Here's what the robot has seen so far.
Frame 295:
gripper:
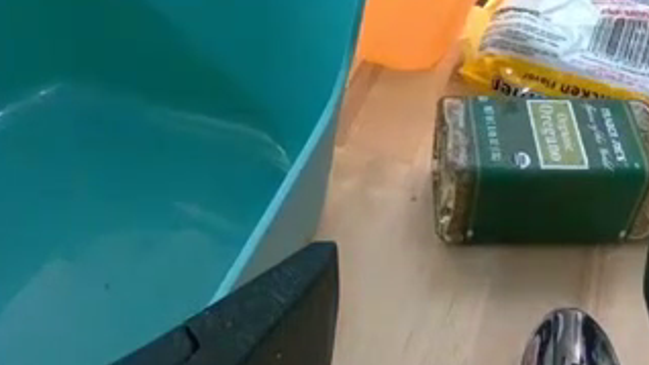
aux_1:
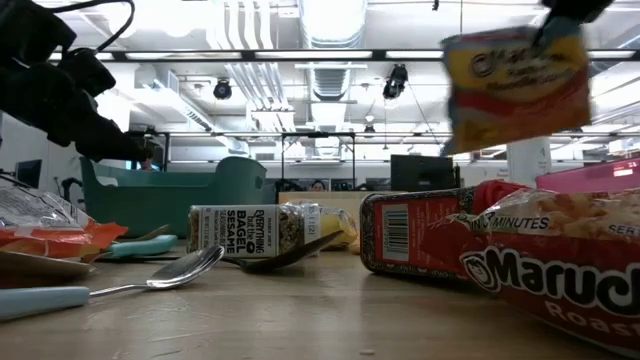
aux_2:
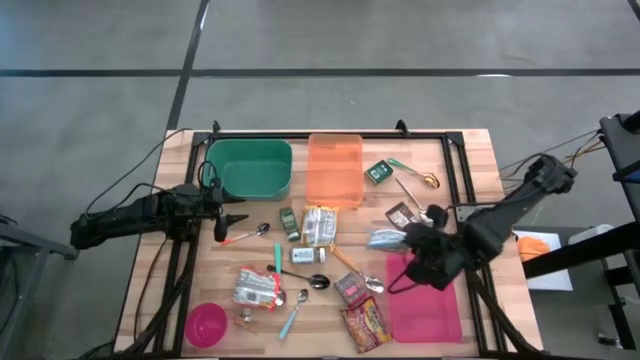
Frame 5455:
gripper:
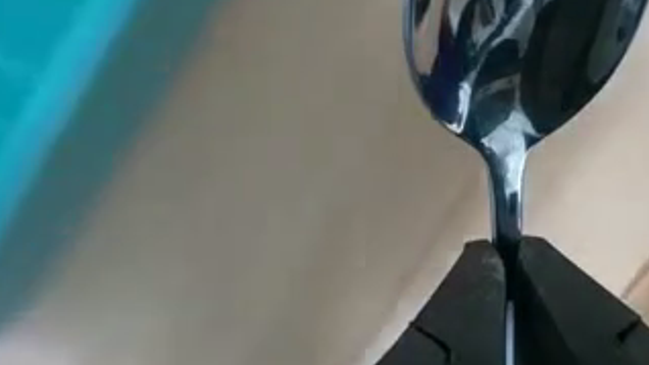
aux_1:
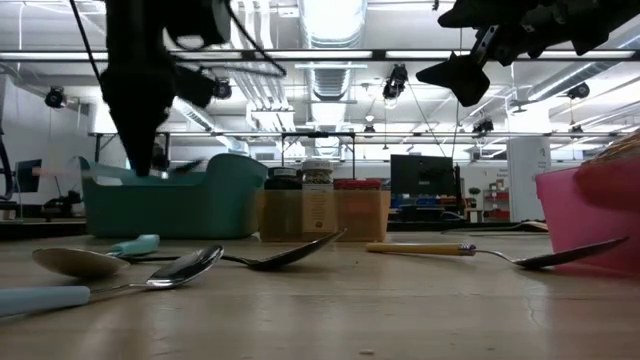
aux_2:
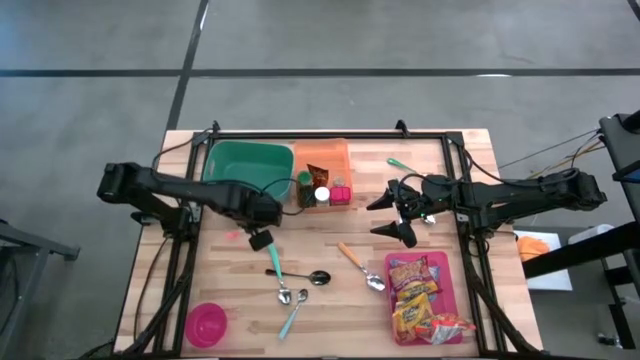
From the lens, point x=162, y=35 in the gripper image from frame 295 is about 280 mm away.
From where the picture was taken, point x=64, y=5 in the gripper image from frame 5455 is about 201 mm away.
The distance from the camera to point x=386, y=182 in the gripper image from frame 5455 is 190 mm.
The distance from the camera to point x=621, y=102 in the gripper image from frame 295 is 236 mm.
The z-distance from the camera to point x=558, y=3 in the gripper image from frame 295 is 281 mm.
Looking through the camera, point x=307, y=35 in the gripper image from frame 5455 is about 184 mm away.
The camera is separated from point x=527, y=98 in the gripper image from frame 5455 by 105 mm.
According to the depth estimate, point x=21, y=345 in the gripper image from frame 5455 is 241 mm from the camera.
